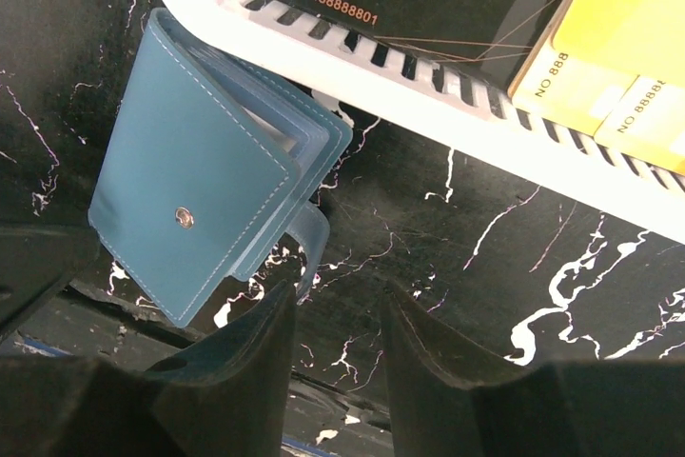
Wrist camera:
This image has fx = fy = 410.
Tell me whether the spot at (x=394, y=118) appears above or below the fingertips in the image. Above
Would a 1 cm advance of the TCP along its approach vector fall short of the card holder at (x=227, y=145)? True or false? True
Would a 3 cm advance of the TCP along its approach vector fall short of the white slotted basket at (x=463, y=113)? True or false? False
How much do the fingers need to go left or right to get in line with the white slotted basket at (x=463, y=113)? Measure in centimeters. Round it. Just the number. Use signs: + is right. +3
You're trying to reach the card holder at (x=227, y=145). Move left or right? left
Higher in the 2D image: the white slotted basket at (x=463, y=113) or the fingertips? The white slotted basket at (x=463, y=113)
